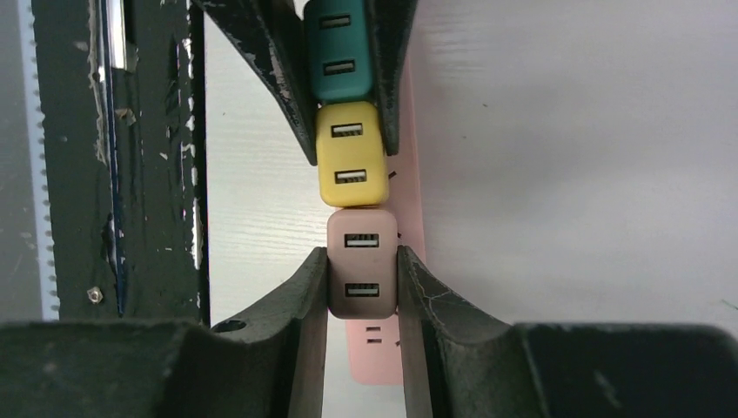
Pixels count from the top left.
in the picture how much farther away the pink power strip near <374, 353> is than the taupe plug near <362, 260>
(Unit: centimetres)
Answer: 5.4
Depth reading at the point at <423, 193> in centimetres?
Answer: 22.1
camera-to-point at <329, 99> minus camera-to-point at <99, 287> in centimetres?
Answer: -11.6
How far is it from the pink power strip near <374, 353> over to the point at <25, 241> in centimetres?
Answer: 26.9
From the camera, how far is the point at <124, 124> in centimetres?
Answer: 24.9
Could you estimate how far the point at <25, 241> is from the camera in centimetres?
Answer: 27.0
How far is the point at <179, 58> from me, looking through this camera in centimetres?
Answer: 23.8
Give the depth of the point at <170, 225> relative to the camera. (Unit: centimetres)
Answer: 25.1
